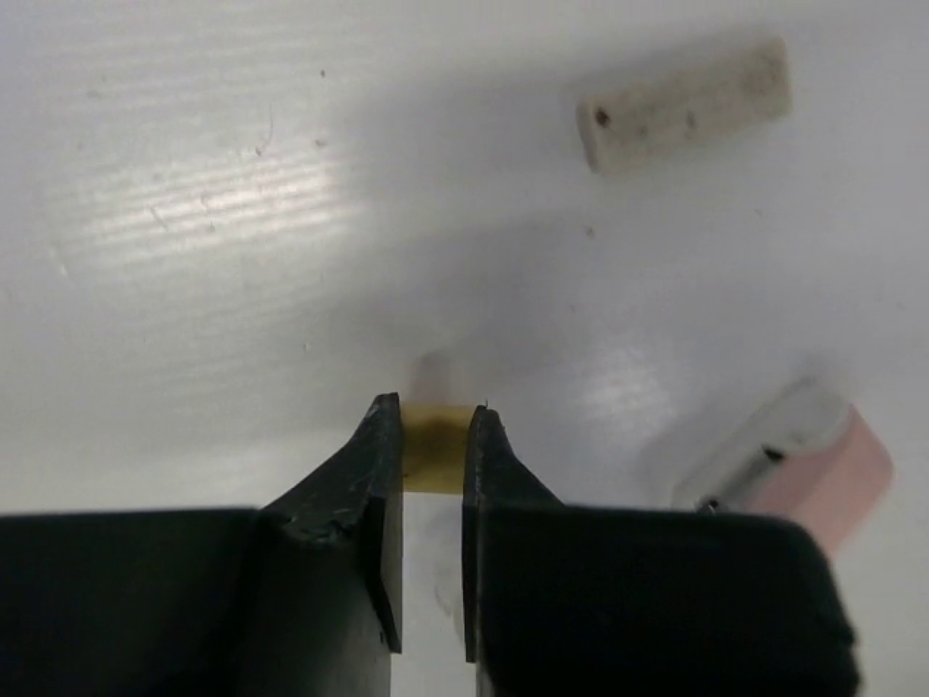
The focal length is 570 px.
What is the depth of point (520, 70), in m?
0.15
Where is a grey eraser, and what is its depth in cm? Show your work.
Pixel: (691, 108)
Edges: (584, 141), (789, 74)
Apparent size = √((789 − 584)² + (141 − 74)²) = 216 px
Actual size ≈ 5.6 cm
Depth = focal length × actual size / apparent size = 570 × 5.6 / 216 = 14.8 cm
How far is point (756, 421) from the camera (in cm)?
18.8
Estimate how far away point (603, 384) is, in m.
0.18
